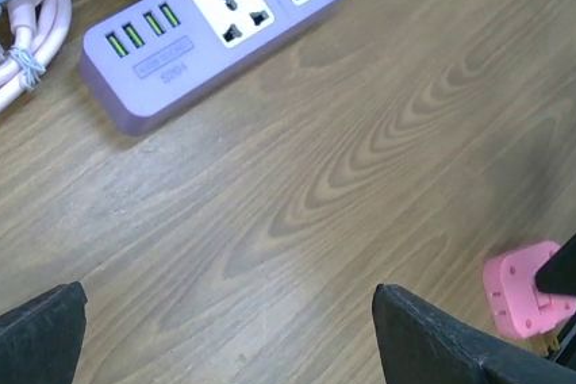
- To put a marker next to the purple power strip at (157, 56) on the side farthest from the pink plug at (526, 313), should it go on the left or right of the purple power strip at (157, 56) in the photo?
- Left.
- Compared with panning right, does panning the camera left carry less or more chance of the purple power strip at (157, 56) blocking the middle of the view?
- More.
- In a vertically flipped version of this photo, is the pink plug at (526, 313) on the right or left?
- Right.
- If you crop this photo a little at a time from the top edge, which of the pink plug at (526, 313) or the purple power strip at (157, 56) gets cut off first?
- The purple power strip.
